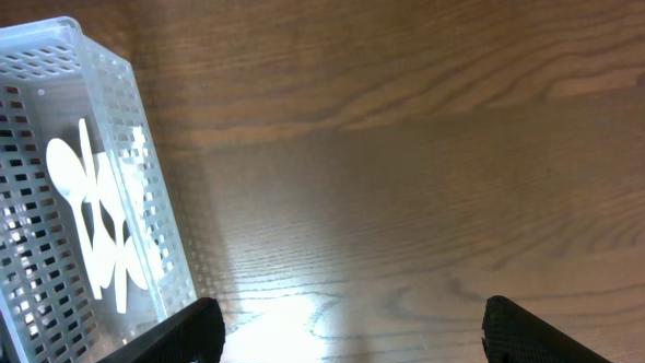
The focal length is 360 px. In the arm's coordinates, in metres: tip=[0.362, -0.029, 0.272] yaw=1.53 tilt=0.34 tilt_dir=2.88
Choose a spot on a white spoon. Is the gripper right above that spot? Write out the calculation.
White spoon: pixel (67, 173)
Where the gripper would land: (327, 200)
Error right in the image ≈ -0.252 m
Error up in the image ≈ 0.030 m
Image right, in the arm's axes = (cos(yaw), sin(yaw)) = (cos(1.53), sin(1.53)) = (0.041, 0.999)
Image up, in the arm's axes = (-sin(yaw), cos(yaw)) = (-0.999, 0.041)
Move = error right · image right + error up · image up = -0.252 · (0.041, 0.999) + 0.030 · (-0.999, 0.041) = (-0.040, -0.251) m
New position = tip + move = (0.362, -0.029) + (-0.040, -0.251) = (0.322, -0.280) m
Length of the move = √((-0.040)² + (-0.251)²) = 0.254 m
Lined up (within 0.02 m)? 0.254 ≥ 0.02, so no
